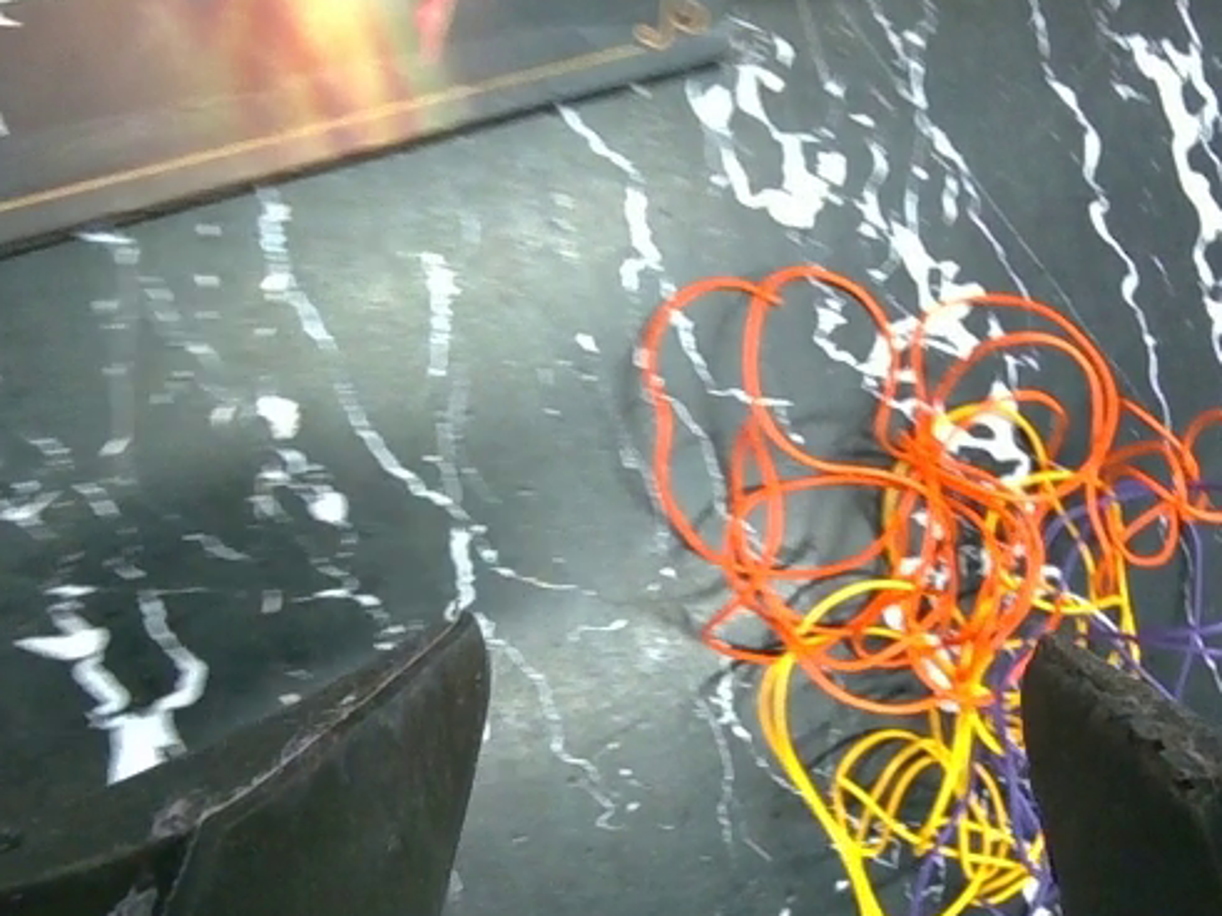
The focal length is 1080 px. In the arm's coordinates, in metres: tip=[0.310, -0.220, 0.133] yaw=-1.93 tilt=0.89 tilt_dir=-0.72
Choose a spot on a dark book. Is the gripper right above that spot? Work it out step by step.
Dark book: pixel (16, 75)
Where the gripper would land: (551, 565)
Gap right in the picture ≈ -0.104 m
Gap up in the picture ≈ 0.097 m
Picture right, in the arm's axes = (cos(yaw), sin(yaw)) = (cos(-1.93), sin(-1.93)) = (-0.352, -0.936)
Picture up, in the arm's axes = (-sin(yaw), cos(yaw)) = (0.936, -0.352)
Move = gap right × picture right + gap up × picture up = -0.104 × (-0.352, -0.936) + 0.097 × (0.936, -0.352) = (0.127, 0.063) m
Target = tip + move = (0.310, -0.220) + (0.127, 0.063) = (0.437, -0.157) m
Distance to move = √(0.127² + 0.063²) = 0.142 m
Lined up (within 0.02 m)? 0.142 ≥ 0.02, so no
